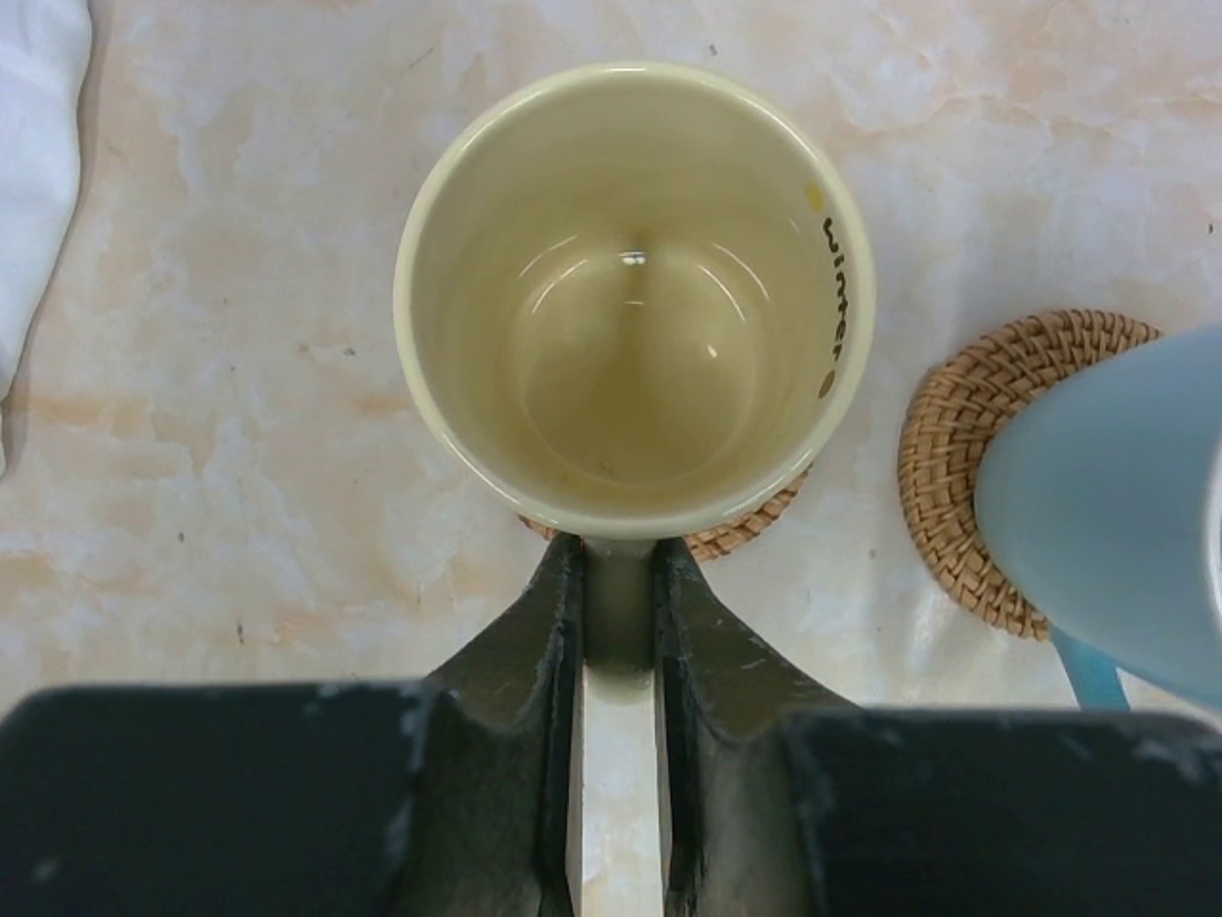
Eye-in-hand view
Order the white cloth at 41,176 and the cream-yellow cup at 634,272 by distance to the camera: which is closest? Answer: the cream-yellow cup
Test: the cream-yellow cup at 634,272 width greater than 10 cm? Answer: no
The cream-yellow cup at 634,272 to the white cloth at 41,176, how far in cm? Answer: 19.0 cm
